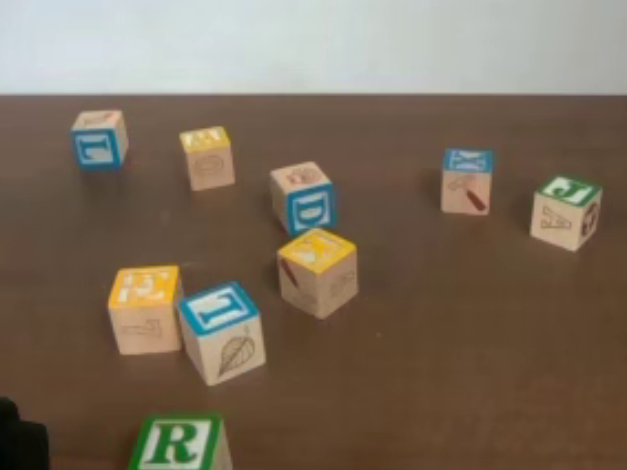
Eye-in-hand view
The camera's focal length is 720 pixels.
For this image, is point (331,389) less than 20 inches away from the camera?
yes
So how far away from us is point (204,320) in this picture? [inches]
About 13.1 inches.
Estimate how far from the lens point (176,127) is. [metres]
Close to 0.586 metres.
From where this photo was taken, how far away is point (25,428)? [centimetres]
That's 9.5 centimetres.
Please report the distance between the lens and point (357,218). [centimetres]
I'd estimate 45.4 centimetres.
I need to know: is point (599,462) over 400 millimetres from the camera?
no
